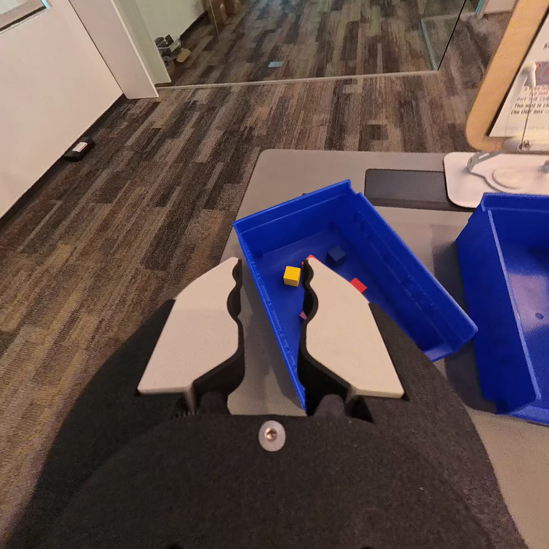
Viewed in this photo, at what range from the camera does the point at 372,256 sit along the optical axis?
1.281ft

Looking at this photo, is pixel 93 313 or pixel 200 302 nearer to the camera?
pixel 200 302

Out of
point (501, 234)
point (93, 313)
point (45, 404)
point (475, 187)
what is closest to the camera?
point (501, 234)

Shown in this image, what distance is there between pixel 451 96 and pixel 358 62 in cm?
104.2

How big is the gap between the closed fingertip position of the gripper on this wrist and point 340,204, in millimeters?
324

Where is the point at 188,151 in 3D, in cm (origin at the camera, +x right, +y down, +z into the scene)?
(-72.1, -103.9, 194.0)

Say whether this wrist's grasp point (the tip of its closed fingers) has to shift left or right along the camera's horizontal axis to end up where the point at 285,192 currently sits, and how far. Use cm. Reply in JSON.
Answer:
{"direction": "right", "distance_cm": 2.6}

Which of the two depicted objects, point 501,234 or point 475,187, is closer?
point 501,234

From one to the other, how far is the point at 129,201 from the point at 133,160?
1.743 feet

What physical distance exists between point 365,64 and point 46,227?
126.09 inches

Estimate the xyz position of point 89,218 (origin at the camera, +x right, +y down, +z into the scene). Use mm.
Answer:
(-1339, -406, 1671)

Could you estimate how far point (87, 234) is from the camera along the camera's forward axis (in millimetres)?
1589

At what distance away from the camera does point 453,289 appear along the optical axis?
38.1 centimetres

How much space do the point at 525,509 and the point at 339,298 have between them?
0.387 meters

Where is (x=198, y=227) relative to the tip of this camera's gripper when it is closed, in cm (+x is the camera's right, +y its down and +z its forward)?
(-49.2, -29.9, 135.1)

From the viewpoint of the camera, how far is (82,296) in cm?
133.8

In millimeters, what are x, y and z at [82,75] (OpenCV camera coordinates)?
(-1789, -1856, 2143)

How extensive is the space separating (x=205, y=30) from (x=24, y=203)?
3.668 meters

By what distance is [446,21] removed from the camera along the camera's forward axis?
2577 mm

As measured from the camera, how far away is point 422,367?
69 mm

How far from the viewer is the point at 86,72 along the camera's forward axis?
218.0cm

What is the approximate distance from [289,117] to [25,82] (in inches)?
81.41

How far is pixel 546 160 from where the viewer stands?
1.510 feet

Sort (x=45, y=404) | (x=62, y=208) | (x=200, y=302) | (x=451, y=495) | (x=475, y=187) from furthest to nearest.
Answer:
(x=62, y=208) → (x=45, y=404) → (x=475, y=187) → (x=200, y=302) → (x=451, y=495)

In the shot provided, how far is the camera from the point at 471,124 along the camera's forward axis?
34.1cm

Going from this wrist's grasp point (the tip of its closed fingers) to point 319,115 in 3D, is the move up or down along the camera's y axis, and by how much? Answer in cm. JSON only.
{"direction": "up", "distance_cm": 135.7}

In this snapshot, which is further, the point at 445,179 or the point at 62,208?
the point at 62,208
